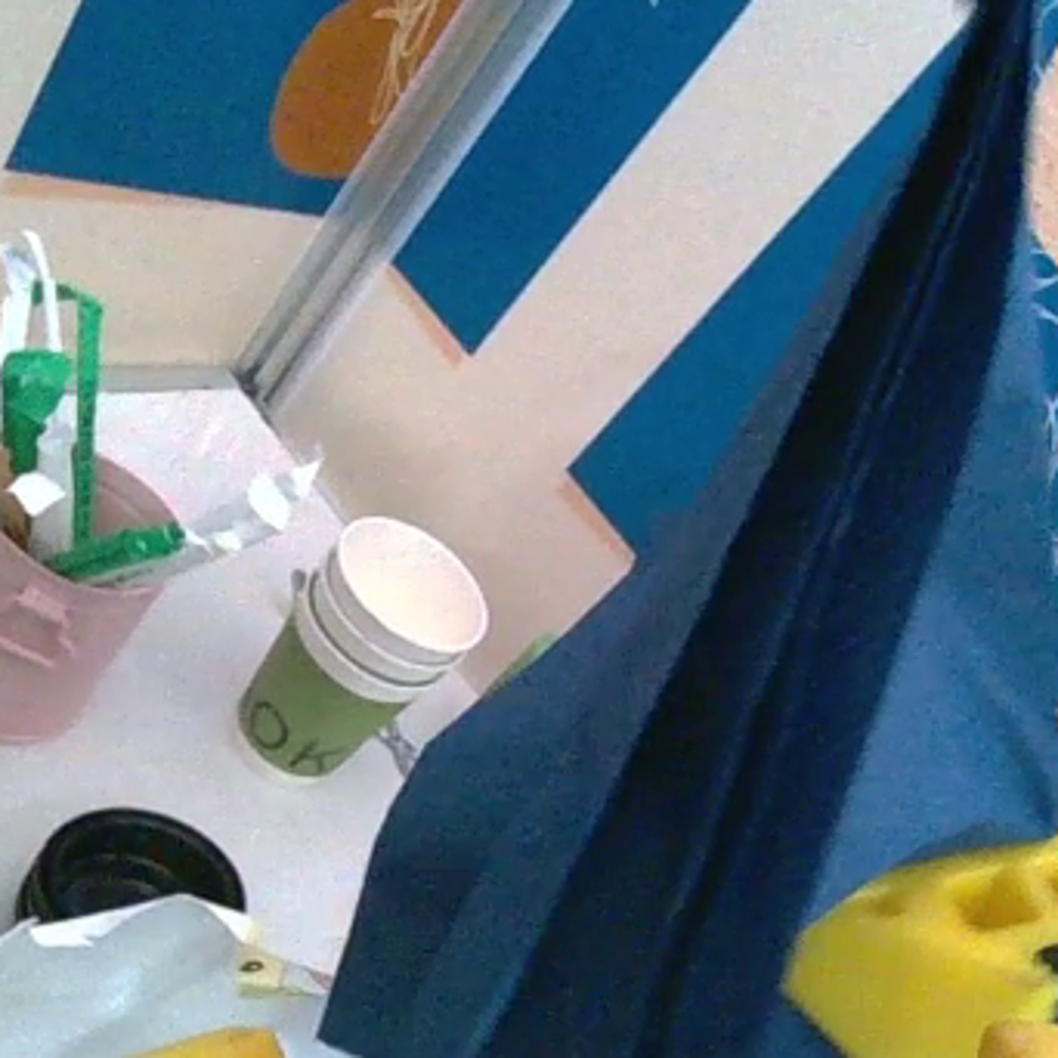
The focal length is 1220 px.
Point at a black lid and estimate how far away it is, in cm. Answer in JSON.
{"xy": [119, 855], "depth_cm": 54.6}
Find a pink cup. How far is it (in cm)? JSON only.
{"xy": [7, 645], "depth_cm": 52.9}
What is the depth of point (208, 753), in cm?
65.4
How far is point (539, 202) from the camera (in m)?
0.828
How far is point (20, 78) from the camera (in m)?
0.615
